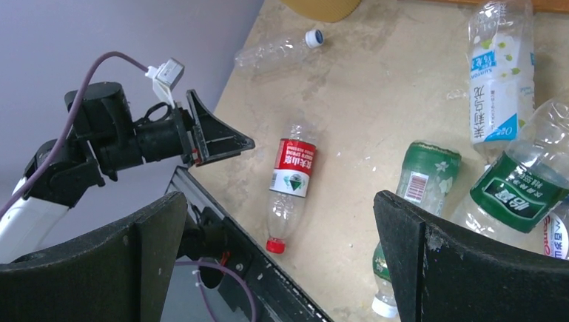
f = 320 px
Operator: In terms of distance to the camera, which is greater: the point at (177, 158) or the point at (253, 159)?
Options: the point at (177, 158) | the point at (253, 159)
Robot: the point at (177, 158)
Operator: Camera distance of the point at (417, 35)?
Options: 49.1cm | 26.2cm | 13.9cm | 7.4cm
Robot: 49.1cm
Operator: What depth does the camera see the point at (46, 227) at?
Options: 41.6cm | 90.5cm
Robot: 41.6cm
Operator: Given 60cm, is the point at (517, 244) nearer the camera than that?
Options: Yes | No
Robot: Yes
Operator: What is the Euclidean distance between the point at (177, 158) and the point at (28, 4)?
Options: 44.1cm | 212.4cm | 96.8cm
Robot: 44.1cm
